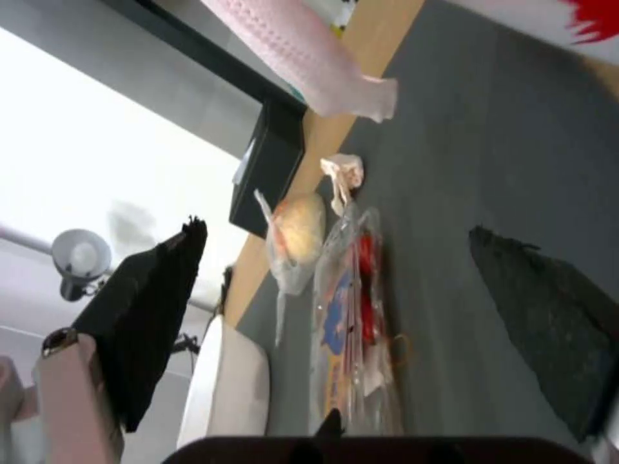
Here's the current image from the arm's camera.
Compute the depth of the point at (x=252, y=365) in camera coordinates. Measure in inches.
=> Depth: 19.3 in.
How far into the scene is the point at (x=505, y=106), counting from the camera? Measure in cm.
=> Roughly 23.8 cm.
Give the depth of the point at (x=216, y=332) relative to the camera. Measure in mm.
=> I'd say 564 mm.
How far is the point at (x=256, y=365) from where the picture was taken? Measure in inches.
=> The point at (x=256, y=365) sits about 19.5 in away.
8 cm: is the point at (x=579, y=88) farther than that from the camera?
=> yes
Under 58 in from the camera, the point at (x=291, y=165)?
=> yes
